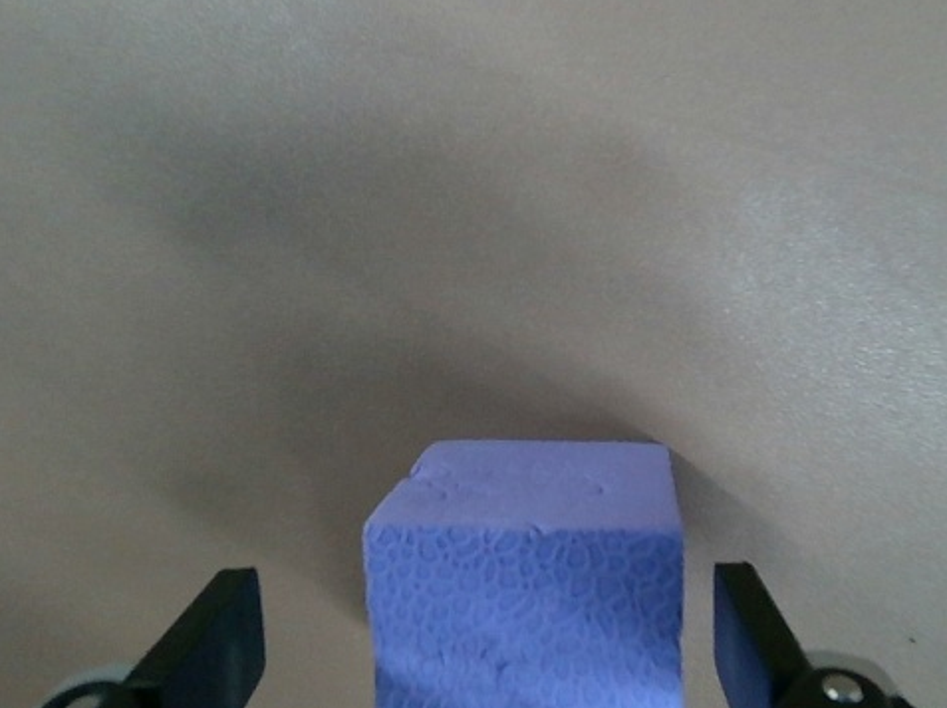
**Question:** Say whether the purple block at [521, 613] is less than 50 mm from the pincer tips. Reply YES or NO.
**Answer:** YES.

